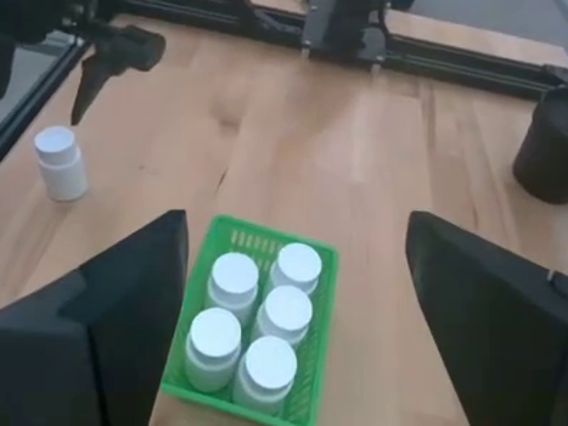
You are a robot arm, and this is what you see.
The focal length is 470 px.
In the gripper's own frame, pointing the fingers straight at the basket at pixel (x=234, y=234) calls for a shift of 3 cm to the left and 15 cm down.
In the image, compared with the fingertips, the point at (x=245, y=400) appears lower.
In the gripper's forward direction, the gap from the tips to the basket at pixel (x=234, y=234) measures 28 cm.
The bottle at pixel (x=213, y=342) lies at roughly 32 cm from the camera.
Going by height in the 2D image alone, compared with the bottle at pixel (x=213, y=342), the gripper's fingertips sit higher.
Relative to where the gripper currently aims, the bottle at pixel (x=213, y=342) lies 4 cm to the left and 17 cm down.
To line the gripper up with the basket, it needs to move 3 cm to the left.
